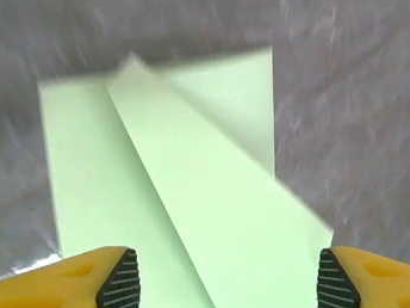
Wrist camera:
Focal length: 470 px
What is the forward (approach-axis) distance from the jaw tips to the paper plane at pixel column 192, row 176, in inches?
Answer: 2.7 inches
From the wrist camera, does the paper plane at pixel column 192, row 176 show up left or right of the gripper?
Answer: left
